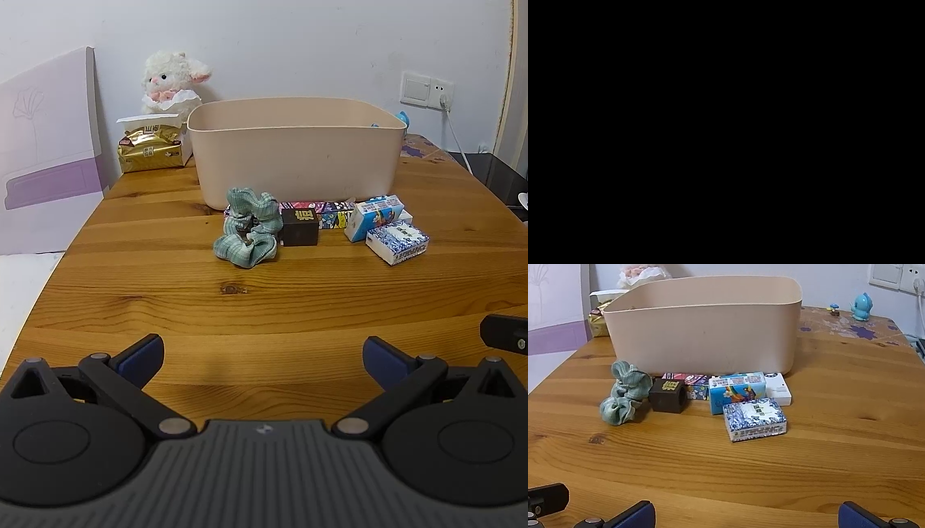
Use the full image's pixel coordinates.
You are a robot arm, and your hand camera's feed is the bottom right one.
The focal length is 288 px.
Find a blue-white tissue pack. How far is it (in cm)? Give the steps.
Location: (756, 419)
Edges: (725, 424), (783, 413)
Span in pixels = sqrt((783 - 725)**2 + (424 - 413)**2) = 59 px
True span ~ 6.7 cm
Depth = focal length * true span / span in pixels = 288 * 6.7 / 59 = 32.7 cm
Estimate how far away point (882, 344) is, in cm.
54.0
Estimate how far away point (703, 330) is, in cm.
35.4
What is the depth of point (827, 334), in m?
0.56
